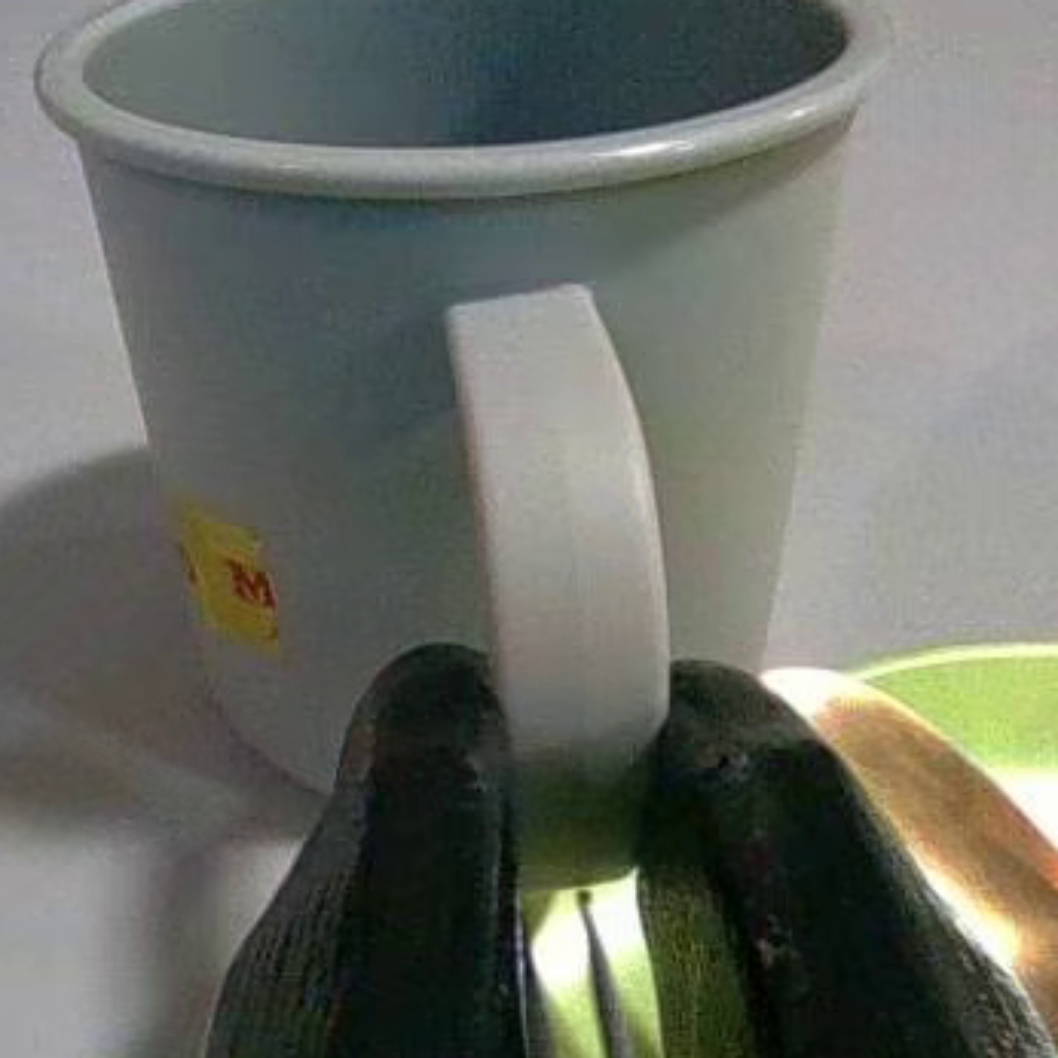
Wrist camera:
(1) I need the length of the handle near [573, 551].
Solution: 4.7 centimetres.
